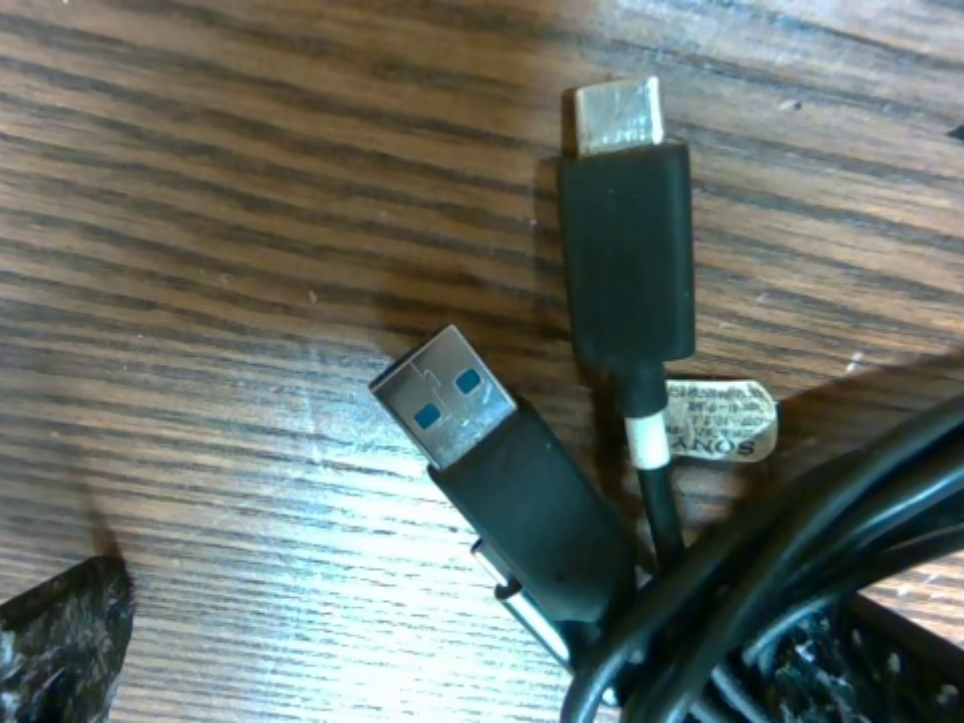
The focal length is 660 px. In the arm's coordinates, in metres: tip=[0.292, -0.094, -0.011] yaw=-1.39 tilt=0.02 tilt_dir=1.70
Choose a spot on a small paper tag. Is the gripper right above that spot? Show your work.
Small paper tag: pixel (719, 426)
Spot straight below the gripper: (443, 589)
Error right in the picture ≈ 0.034 m
Error up in the picture ≈ 0.029 m
Picture right, in the arm's axes = (cos(yaw), sin(yaw)) = (cos(-1.39), sin(-1.39)) = (0.180, -0.984)
Picture up, in the arm's axes = (-sin(yaw), cos(yaw)) = (0.984, 0.180)
Move = error right × picture right + error up × picture up = 0.034 × (0.180, -0.984) + 0.029 × (0.984, 0.180) = (0.035, -0.028) m
Target = tip + move = (0.292, -0.094) + (0.035, -0.028) = (0.327, -0.122) m
Length of the move = √(0.035² + (-0.028)²) = 0.045 m
Lined up (within 0.02 m)? 0.045 ≥ 0.02, so no
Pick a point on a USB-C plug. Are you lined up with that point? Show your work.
USB-C plug: pixel (627, 201)
Spot straight below the gripper: (443, 589)
Error right in the picture ≈ 0.018 m
Error up in the picture ≈ 0.058 m
Picture right, in the arm's axes = (cos(yaw), sin(yaw)) = (cos(-1.39), sin(-1.39)) = (0.180, -0.984)
Picture up, in the arm's axes = (-sin(yaw), cos(yaw)) = (0.984, 0.180)
Move = error right × picture right + error up × picture up = 0.018 × (0.180, -0.984) + 0.058 × (0.984, 0.180) = (0.060, -0.007) m
Target = tip + move = (0.292, -0.094) + (0.060, -0.007) = (0.352, -0.101) m
Length of the move = √(0.060² + (-0.007)²) = 0.060 m
Lined up (within 0.02 m)? 0.060 ≥ 0.02, so no
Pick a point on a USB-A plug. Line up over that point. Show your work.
USB-A plug: pixel (468, 434)
Spot straight below the gripper: (443, 589)
Error right in the picture ≈ 0.003 m
Error up in the picture ≈ 0.032 m
Picture right, in the arm's axes = (cos(yaw), sin(yaw)) = (cos(-1.39), sin(-1.39)) = (0.180, -0.984)
Picture up, in the arm's axes = (-sin(yaw), cos(yaw)) = (0.984, 0.180)
Move = error right × picture right + error up × picture up = 0.003 × (0.180, -0.984) + 0.032 × (0.984, 0.180) = (0.032, 0.003) m
Target = tip + move = (0.292, -0.094) + (0.032, 0.003) = (0.324, -0.091) m
Length of the move = √(0.032² + 0.003²) = 0.032 m
Lined up already (within 0.02 m)? 0.032 ≥ 0.02, so no
